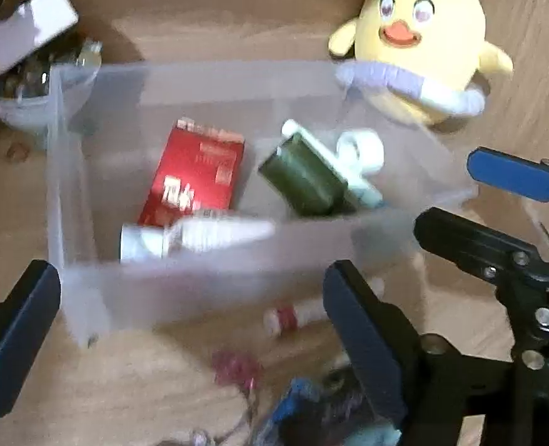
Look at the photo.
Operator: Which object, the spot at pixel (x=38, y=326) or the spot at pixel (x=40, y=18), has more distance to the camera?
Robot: Looks like the spot at pixel (x=40, y=18).
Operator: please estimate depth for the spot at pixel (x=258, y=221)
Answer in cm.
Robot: Depth: 23.1 centimeters.
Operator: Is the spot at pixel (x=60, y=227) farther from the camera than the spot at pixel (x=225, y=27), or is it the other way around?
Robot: The more distant is the spot at pixel (x=225, y=27).
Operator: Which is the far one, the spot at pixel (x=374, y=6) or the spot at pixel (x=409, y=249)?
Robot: Looks like the spot at pixel (x=374, y=6).
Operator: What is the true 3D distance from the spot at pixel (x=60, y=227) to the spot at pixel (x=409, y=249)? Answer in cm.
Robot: About 23.2 centimeters, straight-line.
